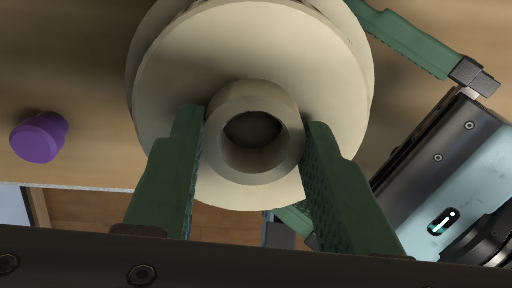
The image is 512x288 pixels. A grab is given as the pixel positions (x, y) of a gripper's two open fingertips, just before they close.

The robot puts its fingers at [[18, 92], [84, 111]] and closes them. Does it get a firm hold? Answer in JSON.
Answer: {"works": false, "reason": "slips"}

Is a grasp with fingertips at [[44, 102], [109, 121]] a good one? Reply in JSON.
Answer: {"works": false, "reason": "finger_hits_object"}

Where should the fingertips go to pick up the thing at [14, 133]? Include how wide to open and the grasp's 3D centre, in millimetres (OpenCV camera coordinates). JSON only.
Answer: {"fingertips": [[16, 104], [80, 150]], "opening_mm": 54, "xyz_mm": [-158, -12, 273]}

